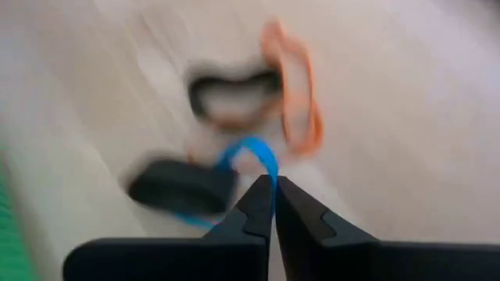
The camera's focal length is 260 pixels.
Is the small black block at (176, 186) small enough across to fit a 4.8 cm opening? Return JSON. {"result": true}
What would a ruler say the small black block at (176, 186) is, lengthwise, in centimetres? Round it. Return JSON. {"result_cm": 5}
